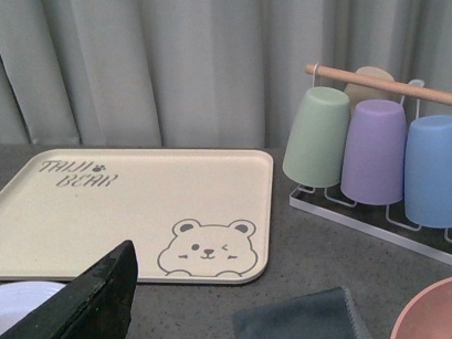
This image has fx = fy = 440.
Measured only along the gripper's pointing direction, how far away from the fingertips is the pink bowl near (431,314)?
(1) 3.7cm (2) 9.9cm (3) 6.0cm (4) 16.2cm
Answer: 4
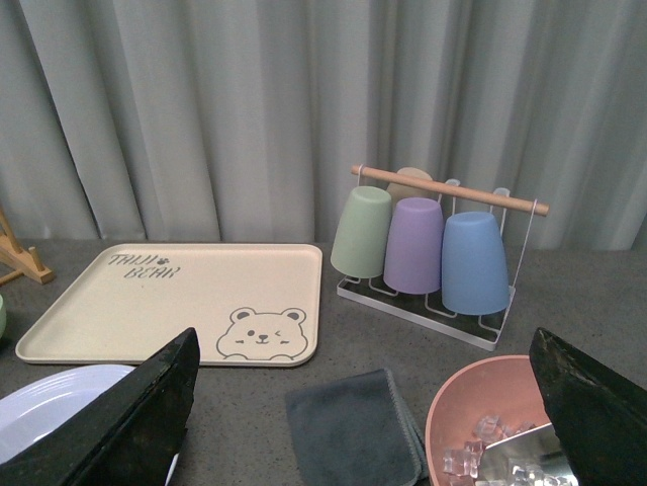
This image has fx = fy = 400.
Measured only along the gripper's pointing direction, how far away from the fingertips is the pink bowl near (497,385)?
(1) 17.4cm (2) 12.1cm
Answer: 1
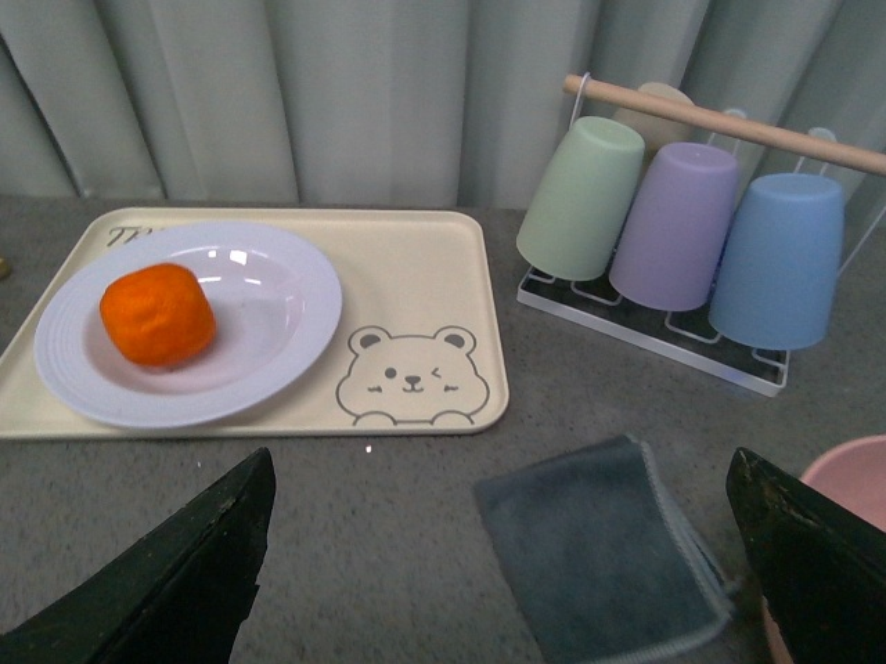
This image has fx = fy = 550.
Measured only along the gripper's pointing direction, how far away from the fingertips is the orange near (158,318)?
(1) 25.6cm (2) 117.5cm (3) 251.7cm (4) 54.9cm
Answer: 1
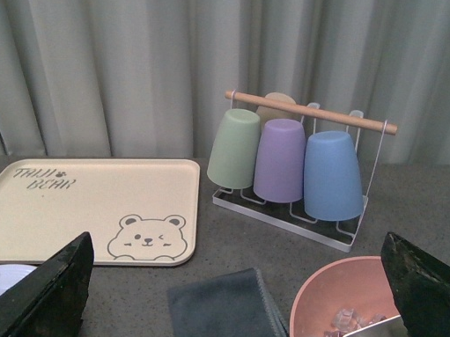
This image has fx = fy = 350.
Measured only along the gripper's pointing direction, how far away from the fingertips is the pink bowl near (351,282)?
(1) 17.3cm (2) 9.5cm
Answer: 1
